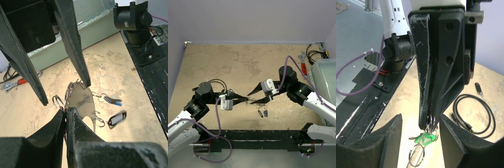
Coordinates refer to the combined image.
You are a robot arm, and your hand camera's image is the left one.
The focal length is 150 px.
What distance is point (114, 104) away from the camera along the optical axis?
425 millimetres

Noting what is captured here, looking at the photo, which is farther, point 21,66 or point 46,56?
point 46,56

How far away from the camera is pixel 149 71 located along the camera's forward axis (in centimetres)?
43.0

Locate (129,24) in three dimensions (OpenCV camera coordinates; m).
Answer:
(0.118, -0.155, 0.400)

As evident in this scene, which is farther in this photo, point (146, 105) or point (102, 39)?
point (102, 39)

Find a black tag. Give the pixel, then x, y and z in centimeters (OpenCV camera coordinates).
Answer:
(116,119), at (8.4, 9.1, 39.4)

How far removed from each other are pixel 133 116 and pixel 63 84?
282 mm

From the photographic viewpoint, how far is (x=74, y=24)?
0.123 metres

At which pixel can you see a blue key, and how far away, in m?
(113, 101), 0.430 m

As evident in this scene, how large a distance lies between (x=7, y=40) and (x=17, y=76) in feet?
2.259

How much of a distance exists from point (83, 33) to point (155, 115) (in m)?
0.366

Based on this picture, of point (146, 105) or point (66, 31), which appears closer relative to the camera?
point (66, 31)

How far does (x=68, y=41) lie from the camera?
123 mm

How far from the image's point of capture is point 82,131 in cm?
8.7

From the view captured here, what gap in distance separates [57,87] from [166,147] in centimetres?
38.9

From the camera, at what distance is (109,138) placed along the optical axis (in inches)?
14.79

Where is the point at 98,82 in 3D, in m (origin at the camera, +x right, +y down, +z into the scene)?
(0.045, -0.005, 0.495)

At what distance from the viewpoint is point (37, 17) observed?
150mm

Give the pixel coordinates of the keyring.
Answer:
(100, 96)

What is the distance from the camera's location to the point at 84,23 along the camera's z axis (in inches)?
20.60
